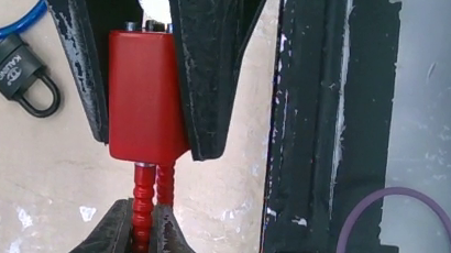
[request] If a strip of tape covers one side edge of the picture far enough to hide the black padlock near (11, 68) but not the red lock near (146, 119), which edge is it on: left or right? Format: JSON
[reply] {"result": "left"}
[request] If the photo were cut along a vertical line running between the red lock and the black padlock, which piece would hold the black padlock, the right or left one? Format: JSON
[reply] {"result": "left"}
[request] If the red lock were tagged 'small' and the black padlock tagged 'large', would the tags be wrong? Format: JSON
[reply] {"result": "no"}
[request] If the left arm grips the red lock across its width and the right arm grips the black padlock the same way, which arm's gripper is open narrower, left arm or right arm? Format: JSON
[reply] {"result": "left arm"}
